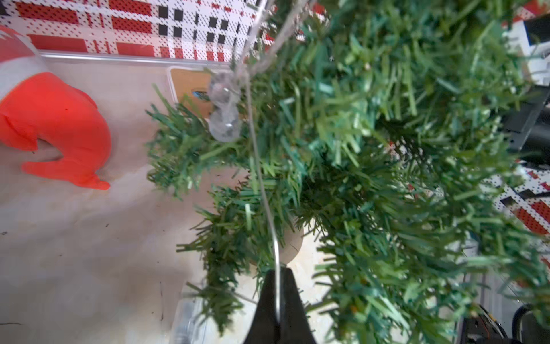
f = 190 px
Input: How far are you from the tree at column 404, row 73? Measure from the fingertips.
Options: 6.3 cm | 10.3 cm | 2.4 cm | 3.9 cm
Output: 10.3 cm
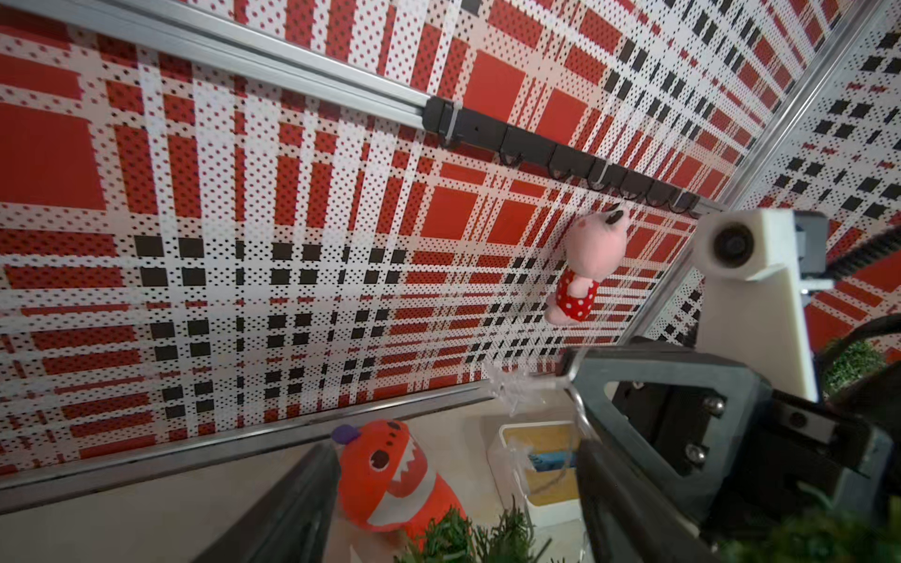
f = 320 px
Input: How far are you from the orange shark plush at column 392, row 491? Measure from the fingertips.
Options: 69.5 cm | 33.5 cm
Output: 33.5 cm
